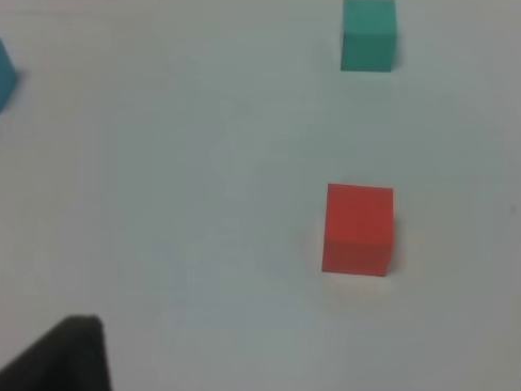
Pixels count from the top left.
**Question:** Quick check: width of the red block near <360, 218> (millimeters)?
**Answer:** The red block near <360, 218> measures 39 millimeters across.

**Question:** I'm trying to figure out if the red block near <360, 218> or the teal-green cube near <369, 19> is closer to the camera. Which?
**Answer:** From the camera's viewpoint, the closer of the red block near <360, 218> and the teal-green cube near <369, 19> is the red block.

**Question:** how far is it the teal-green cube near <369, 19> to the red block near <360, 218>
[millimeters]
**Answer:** A string stretched from the teal-green cube near <369, 19> to the red block near <360, 218> would measure 189 millimeters.

